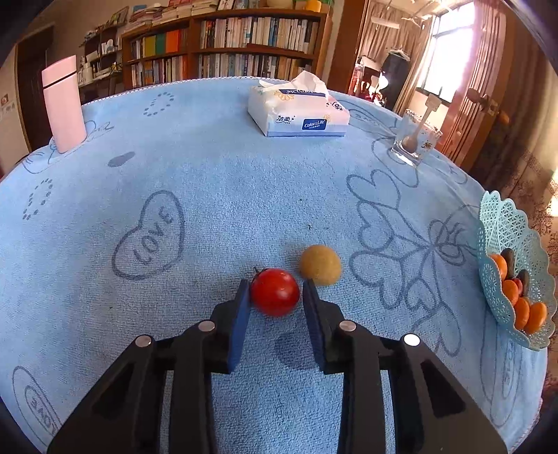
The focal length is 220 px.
need width of the round tan fruit
Report lengths in cm. No need to be exact.
Width-wise, the round tan fruit comes in at 3 cm.

Camera-to-tomato range in cm? No need to be exact.
Measured from the camera, the tomato is 11 cm away.

between the soft plastic-wrapped tissue pack and the round tan fruit which is further from camera
Comparing how far the soft plastic-wrapped tissue pack and the round tan fruit are from the camera, the farther is the soft plastic-wrapped tissue pack.

